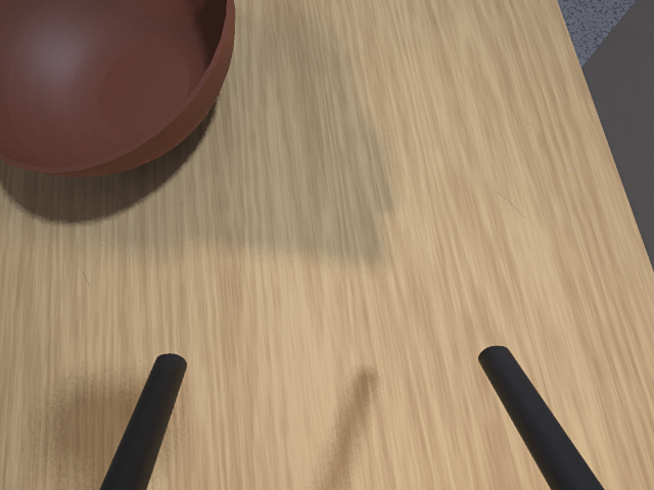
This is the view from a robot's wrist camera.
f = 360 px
**Question:** Which is nearer to the camera, would you say: point (x=508, y=65) or point (x=346, y=424)? Tell me briefly.
**Answer:** Point (x=346, y=424) is nearer.

**Question:** Point (x=530, y=239) is how far from the camera? Tell me briefly.
**Answer:** The depth is 20.0 centimetres.

**Question:** Distance of the bowl located at (x=91, y=80) from the lens? Tell me briefly.
**Answer:** Maybe 25.3 centimetres.

**Question:** Checking: how far is point (x=581, y=20) from my camera right now? Tell me briefly.
**Answer:** Close to 121.9 centimetres.

